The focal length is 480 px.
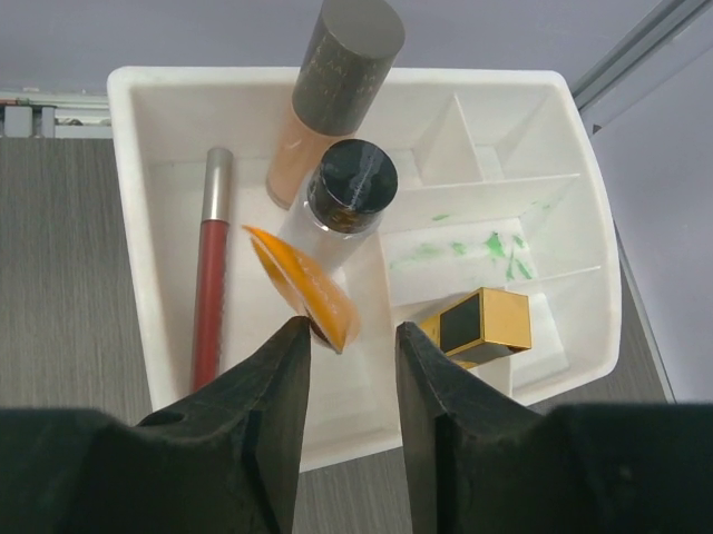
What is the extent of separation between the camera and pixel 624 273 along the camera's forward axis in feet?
1.965

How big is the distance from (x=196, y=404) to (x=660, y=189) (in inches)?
25.28

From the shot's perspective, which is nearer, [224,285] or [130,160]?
[130,160]

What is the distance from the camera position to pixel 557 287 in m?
0.276

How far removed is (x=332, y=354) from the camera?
240 millimetres

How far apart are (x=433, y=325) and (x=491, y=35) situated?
436 mm

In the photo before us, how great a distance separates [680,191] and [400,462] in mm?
443

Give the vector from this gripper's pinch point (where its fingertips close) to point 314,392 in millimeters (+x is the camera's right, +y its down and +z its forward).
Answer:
(-18, 41, 83)

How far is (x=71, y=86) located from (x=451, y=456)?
56.7cm

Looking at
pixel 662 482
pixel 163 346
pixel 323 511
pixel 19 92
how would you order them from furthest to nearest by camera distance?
pixel 19 92 → pixel 323 511 → pixel 163 346 → pixel 662 482

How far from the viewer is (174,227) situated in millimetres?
234

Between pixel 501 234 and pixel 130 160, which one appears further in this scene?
pixel 501 234

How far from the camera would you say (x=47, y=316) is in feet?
1.281

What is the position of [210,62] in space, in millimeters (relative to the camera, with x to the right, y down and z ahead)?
(-152, -212, 501)

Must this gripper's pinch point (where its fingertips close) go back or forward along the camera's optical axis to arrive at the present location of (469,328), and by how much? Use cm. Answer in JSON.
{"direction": "forward", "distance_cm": 4.5}

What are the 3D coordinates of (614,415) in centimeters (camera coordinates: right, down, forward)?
(1.8, 1.1, 3.4)

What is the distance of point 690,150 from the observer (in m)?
0.539

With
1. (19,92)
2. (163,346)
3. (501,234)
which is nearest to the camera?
(163,346)

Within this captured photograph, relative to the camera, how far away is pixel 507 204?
10.84 inches

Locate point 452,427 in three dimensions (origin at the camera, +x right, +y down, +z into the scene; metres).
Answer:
(0.013, 0.022, 0.066)

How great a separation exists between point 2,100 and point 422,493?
21.92 inches

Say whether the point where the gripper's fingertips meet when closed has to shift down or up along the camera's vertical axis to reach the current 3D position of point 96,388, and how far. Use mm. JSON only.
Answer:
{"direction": "down", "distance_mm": 78}

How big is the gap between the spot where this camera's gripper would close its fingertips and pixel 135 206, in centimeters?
9.2

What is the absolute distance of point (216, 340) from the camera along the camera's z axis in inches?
8.58

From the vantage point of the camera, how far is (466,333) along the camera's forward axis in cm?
19.6

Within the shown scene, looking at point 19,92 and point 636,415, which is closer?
point 636,415

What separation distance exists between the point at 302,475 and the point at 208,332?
9.68 inches
